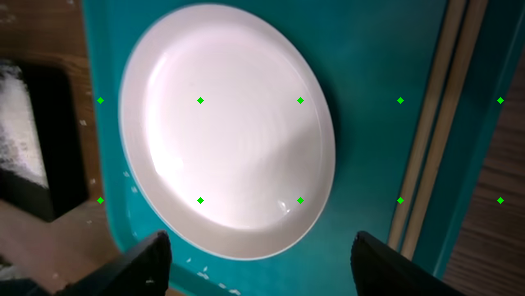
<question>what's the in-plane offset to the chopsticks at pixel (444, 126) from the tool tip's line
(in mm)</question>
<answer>99 mm right, 22 mm up.</answer>
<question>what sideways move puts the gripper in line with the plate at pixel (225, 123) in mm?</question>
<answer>28 mm left.</answer>
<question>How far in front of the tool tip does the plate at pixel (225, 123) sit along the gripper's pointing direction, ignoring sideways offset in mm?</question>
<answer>About 122 mm.</answer>
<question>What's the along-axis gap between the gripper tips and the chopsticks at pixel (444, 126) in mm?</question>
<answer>About 63 mm.</answer>
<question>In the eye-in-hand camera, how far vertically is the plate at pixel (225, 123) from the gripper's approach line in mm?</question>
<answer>2 mm up.</answer>
